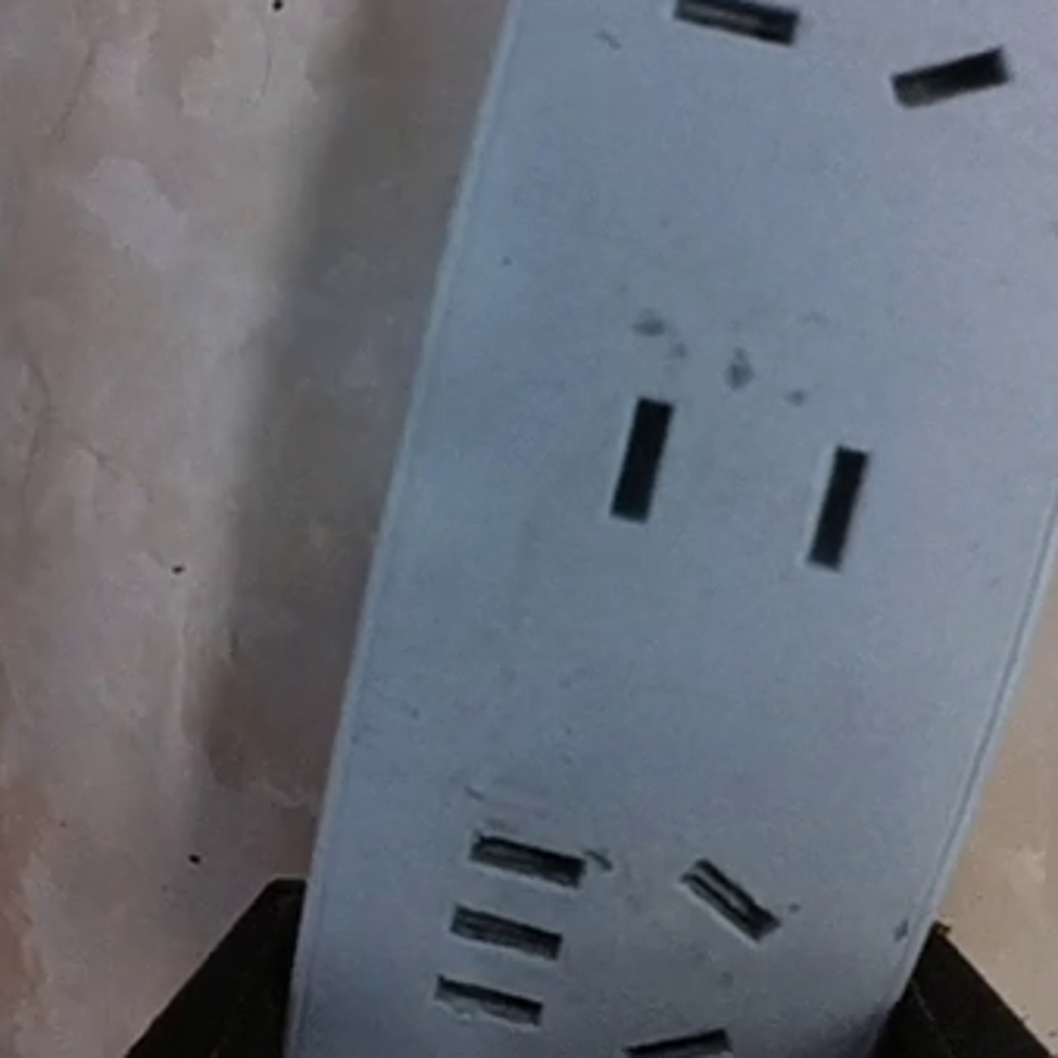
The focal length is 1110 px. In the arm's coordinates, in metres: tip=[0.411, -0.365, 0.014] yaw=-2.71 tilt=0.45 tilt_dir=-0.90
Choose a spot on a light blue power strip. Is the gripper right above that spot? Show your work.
Light blue power strip: at (784, 269)
Spot straight below the gripper: (575, 925)
Error right in the picture ≈ 0.017 m
Error up in the picture ≈ 0.057 m
Picture right, in the arm's axes = (cos(yaw), sin(yaw)) = (cos(-2.71), sin(-2.71)) = (-0.908, -0.418)
Picture up, in the arm's axes = (-sin(yaw), cos(yaw)) = (0.418, -0.908)
Move = error right × picture right + error up × picture up = 0.017 × (-0.908, -0.418) + 0.057 × (0.418, -0.908) = (0.008, -0.059) m
Goal = tip + move = (0.411, -0.365) + (0.008, -0.059) = (0.419, -0.424) m
Length of the move = √(0.008² + (-0.059)²) = 0.060 m
Lined up (within 0.02 m)? 0.060 ≥ 0.02, so no
